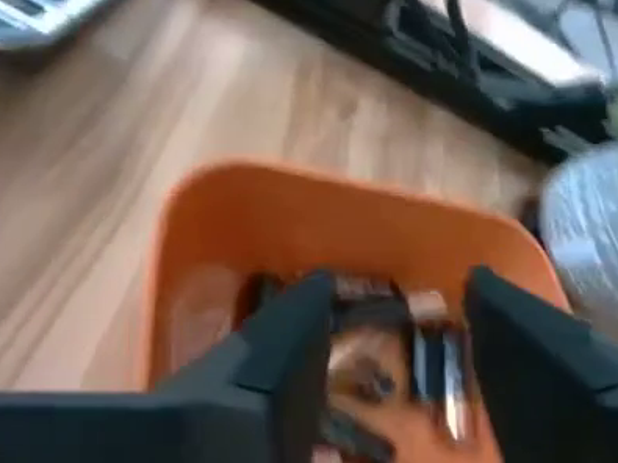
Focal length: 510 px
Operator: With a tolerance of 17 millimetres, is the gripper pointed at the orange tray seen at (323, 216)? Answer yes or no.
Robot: no
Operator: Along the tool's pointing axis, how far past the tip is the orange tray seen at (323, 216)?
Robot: 80 millimetres
